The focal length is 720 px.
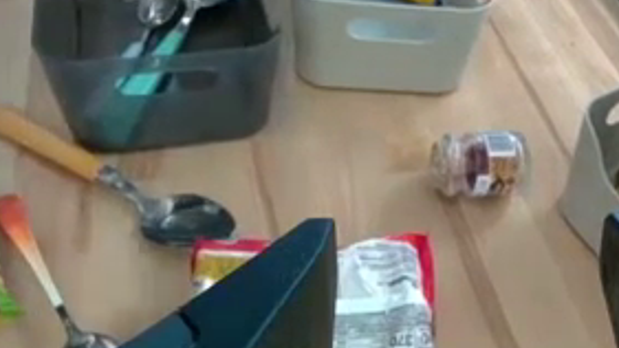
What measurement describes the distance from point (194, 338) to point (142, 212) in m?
0.370

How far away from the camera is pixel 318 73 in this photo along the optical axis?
51.4cm

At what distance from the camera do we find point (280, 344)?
0.078 meters

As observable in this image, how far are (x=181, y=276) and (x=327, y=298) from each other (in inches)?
12.84

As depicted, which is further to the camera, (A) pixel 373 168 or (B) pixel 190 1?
(B) pixel 190 1

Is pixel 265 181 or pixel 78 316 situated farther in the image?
pixel 265 181

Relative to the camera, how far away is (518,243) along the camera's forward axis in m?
0.433

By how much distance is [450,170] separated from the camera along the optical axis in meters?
0.434

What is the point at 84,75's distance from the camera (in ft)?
1.367

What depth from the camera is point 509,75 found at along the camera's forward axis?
540 mm

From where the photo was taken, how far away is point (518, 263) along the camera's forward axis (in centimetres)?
42.3

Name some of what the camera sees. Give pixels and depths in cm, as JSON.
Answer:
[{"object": "metal spoon", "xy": [155, 3], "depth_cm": 55.0}, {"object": "teal-handled utensil", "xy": [137, 80], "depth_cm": 42.5}]

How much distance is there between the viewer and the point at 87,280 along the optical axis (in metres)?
0.408

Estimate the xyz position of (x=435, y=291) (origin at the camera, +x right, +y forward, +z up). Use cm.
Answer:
(7.3, 40.9, -6.7)

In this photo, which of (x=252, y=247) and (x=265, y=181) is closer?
(x=252, y=247)

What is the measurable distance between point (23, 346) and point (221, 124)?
0.166m

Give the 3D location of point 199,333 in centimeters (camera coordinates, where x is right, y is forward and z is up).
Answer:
(-1.0, 7.3, -1.5)

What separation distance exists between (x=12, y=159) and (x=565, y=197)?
0.342 m
